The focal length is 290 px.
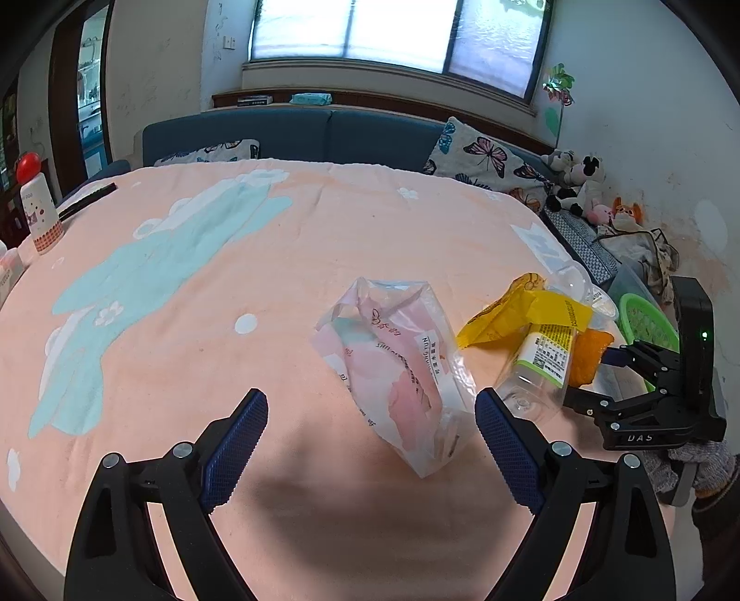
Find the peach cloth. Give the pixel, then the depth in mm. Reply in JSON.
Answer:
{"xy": [278, 287], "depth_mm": 248}

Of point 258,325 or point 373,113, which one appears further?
point 373,113

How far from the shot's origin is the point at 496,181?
103.8 centimetres

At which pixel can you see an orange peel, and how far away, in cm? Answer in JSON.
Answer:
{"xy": [590, 358], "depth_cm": 16.8}

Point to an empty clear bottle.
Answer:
[537, 370]

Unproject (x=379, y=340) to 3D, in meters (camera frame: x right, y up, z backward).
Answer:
(0.006, -0.016, -0.170)

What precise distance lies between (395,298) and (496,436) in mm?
122

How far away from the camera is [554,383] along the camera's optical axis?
14.8 centimetres

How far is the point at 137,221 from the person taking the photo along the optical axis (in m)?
0.31

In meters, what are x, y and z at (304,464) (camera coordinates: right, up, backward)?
(-0.038, -0.088, -0.148)

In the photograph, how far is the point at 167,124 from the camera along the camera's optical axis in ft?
3.04

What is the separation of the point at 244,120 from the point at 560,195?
1.54 metres

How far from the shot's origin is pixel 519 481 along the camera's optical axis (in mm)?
67

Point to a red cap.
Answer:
[28, 166]

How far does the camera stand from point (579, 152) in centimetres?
103.1

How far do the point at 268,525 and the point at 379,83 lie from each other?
2049 millimetres

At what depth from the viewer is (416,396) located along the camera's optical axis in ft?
0.51

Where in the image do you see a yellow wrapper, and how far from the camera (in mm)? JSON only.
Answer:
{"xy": [523, 310], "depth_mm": 171}

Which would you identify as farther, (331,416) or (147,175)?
(147,175)

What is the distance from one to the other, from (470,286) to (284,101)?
147.6 cm

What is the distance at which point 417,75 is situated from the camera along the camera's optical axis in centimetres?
133.5

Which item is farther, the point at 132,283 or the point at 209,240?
the point at 209,240
